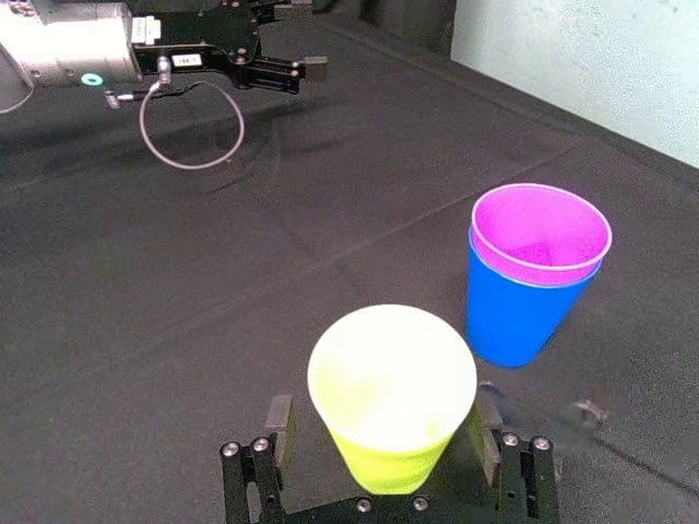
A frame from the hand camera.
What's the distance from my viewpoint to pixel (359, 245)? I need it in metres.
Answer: 0.338 metres or so.
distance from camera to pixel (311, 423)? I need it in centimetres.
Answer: It's roughly 23.7 centimetres from the lens.
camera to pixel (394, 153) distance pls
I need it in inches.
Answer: 17.0 inches from the camera.
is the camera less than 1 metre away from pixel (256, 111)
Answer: Yes
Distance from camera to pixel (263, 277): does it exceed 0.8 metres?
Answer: No
